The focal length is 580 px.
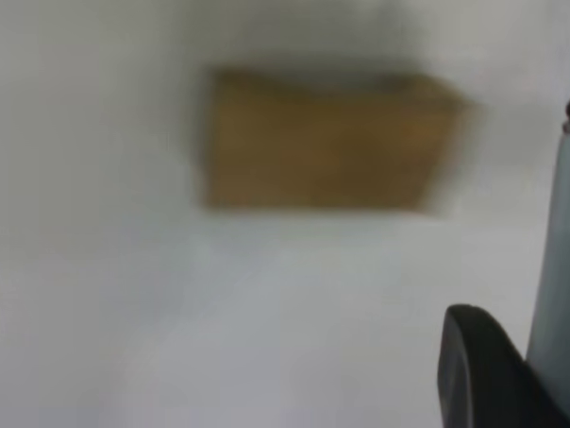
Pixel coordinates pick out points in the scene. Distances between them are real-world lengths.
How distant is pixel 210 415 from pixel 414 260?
10.1 cm

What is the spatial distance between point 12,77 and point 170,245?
6.6cm

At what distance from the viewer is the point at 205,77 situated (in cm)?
16.0

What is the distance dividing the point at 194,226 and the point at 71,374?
0.074 metres

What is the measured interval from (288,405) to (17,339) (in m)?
0.106

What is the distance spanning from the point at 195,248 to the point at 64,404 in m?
0.081

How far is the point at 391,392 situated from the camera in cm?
24.4

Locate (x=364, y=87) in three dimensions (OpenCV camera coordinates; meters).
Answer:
(0.023, -0.037, 0.170)

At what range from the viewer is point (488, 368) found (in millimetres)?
98

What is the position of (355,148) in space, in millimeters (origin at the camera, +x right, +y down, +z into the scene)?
(18, -17, 148)

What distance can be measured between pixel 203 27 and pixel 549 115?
11.3cm

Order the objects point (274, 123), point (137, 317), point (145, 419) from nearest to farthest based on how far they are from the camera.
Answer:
point (274, 123) → point (137, 317) → point (145, 419)

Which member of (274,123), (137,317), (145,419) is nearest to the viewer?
(274,123)

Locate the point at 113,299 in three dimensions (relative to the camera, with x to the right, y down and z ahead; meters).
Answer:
(-0.057, 0.029, 0.193)

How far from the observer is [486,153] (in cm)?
19.0

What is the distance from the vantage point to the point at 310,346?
221 mm

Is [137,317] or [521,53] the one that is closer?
[521,53]

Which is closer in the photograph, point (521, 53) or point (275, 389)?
point (521, 53)

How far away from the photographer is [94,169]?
168 mm

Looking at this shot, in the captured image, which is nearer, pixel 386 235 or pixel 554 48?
pixel 554 48

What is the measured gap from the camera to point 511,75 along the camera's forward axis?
17.7cm

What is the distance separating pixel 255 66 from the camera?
16.2 centimetres

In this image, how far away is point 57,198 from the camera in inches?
6.71
